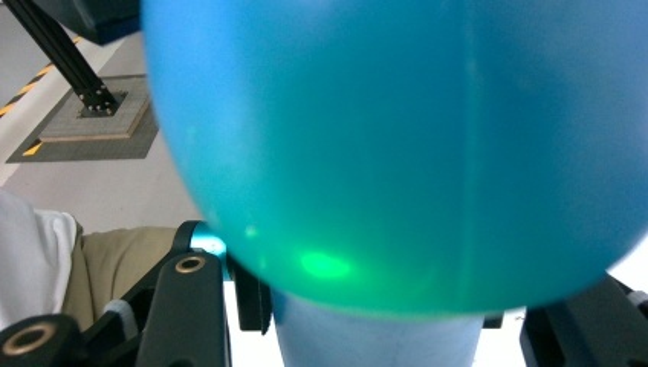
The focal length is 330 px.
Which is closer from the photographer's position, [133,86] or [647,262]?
[647,262]

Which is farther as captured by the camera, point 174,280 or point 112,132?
point 112,132

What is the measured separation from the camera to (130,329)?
0.241 ft

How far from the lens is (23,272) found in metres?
0.305

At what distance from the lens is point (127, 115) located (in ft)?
4.174

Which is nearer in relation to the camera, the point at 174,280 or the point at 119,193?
the point at 174,280

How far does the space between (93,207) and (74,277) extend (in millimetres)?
797

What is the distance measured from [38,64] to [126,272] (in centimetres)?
164.5

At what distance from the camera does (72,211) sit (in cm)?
102.0

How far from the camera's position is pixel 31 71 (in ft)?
4.757

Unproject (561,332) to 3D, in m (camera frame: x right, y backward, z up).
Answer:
(0.044, -0.061, -0.028)

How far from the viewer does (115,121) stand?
1.254m

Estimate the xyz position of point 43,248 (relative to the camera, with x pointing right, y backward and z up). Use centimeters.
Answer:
(-28.4, -33.4, -6.6)

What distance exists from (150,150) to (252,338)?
44.38 inches

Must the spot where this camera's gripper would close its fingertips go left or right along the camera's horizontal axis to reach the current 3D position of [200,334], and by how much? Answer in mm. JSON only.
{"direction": "left", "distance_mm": 30}

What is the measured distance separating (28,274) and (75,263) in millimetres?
62

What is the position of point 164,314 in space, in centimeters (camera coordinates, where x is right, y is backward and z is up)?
(-2.9, -6.1, -2.4)

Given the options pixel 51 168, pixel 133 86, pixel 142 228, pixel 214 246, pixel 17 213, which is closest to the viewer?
pixel 214 246

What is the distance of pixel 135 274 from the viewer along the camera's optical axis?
0.388 metres

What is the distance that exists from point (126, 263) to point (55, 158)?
107.8 centimetres

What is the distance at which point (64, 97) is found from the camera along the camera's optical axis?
1394 mm

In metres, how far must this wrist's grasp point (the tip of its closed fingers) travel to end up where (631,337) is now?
0.074

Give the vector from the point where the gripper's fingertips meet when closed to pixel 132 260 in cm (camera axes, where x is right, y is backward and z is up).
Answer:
(-23.9, -28.5, -8.7)

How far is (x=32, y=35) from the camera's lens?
1.028 meters

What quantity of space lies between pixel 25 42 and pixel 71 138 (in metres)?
0.869

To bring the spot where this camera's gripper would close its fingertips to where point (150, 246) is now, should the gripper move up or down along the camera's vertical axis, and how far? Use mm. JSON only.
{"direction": "down", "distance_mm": 73}

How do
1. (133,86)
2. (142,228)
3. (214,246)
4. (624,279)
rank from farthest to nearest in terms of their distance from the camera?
(133,86) > (142,228) > (624,279) > (214,246)
